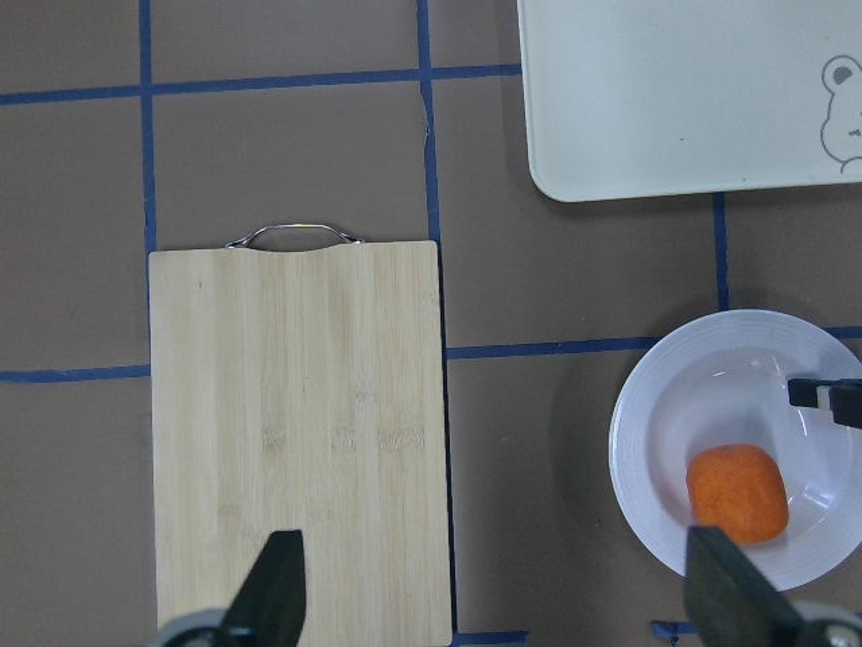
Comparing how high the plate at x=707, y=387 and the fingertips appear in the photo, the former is higher.
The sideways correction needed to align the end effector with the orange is 212 mm to the right.
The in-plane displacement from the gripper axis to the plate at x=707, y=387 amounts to 212 mm to the right and 34 mm down.
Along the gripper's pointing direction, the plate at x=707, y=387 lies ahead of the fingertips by 359 mm.
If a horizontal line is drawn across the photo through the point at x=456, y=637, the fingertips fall above it.
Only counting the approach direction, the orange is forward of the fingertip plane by 303 mm.
